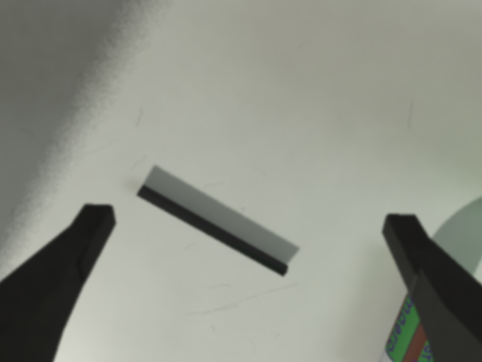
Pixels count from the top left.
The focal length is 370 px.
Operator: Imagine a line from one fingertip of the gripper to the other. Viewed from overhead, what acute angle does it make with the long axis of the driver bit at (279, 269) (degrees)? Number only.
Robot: 31
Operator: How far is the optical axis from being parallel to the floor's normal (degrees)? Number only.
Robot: 22
